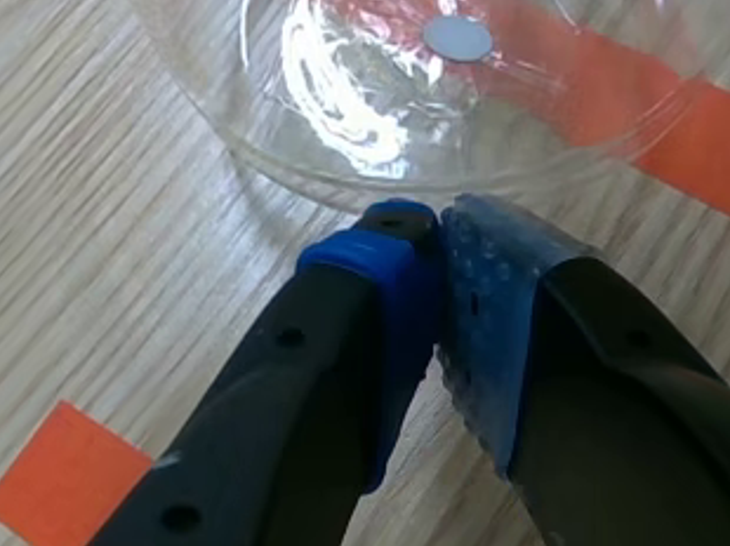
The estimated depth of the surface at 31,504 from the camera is 14.5 cm.
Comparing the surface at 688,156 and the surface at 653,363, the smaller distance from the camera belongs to the surface at 653,363.
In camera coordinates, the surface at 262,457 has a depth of 7.5 cm.
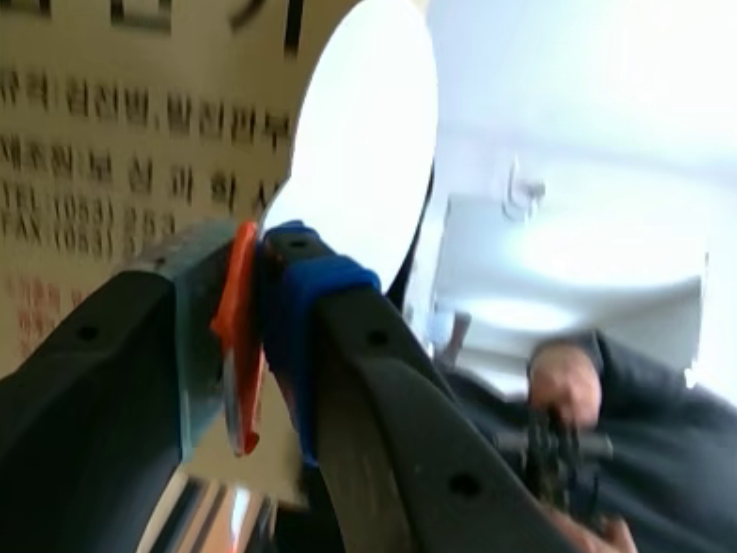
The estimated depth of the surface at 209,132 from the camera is 16.1 cm.
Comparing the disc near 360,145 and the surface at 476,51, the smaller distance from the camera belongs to the disc near 360,145.
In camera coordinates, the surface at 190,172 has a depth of 16.5 cm.
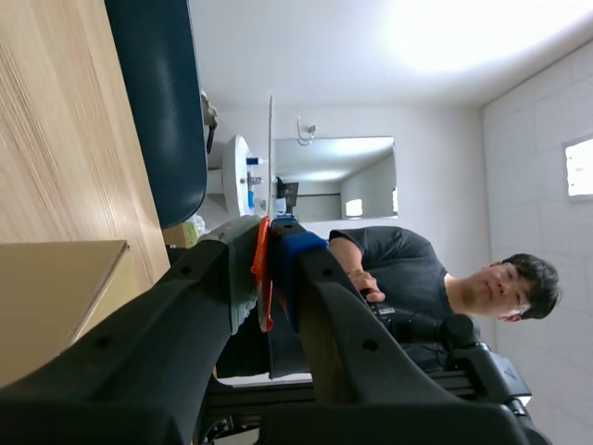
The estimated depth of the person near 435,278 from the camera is 110.6 cm.
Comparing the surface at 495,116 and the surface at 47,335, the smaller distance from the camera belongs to the surface at 47,335.
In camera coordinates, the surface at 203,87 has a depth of 221.1 cm.
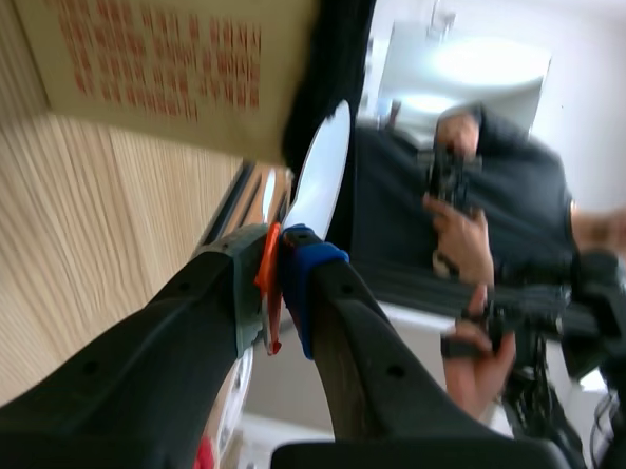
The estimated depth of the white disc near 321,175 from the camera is 14.6 cm.
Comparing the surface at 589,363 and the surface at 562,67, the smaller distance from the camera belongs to the surface at 589,363.
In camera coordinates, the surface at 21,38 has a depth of 13.9 cm.
